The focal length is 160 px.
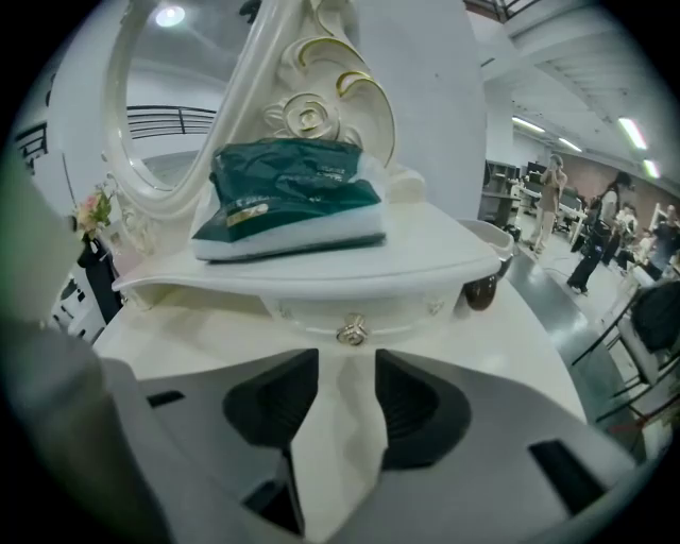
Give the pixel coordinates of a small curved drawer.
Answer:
(319,310)

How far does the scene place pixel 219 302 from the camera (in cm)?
20.6

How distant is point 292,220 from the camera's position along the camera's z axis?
0.08 metres

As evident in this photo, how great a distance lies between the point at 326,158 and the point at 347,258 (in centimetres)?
8.4

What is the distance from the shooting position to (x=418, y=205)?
16.7 cm

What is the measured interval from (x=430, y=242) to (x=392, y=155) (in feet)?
0.36

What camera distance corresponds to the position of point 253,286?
91 millimetres

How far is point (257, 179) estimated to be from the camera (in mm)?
91

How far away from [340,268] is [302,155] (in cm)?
9.6

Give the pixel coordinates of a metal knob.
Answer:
(353, 333)

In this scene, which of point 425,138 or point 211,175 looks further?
point 425,138

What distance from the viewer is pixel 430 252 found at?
0.09 meters

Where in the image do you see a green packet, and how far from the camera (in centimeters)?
(289, 197), 8.5 centimeters

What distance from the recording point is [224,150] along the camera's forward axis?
9.3 centimetres

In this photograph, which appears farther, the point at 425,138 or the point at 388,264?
the point at 425,138

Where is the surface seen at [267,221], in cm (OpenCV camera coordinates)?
(-4.3, -2.7, 8.2)

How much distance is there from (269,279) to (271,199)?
0.153 ft

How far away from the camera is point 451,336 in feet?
0.44

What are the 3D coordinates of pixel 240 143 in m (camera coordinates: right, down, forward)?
(-0.088, -0.107, 0.100)

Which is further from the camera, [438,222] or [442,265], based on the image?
[438,222]
